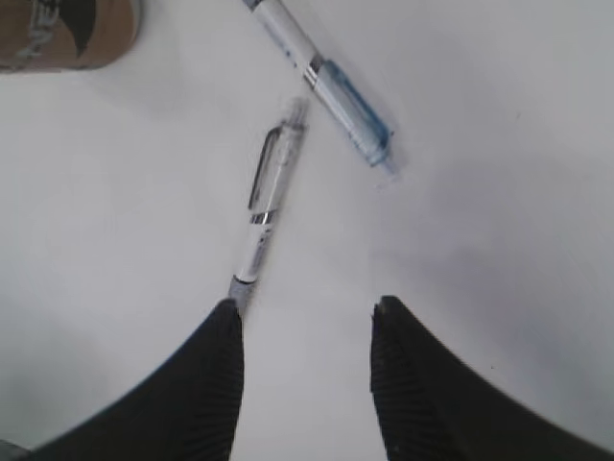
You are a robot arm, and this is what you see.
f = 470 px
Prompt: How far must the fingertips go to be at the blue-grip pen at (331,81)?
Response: 5 inches

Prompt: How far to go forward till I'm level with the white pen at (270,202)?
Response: 4 inches

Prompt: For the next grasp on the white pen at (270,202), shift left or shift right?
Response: left

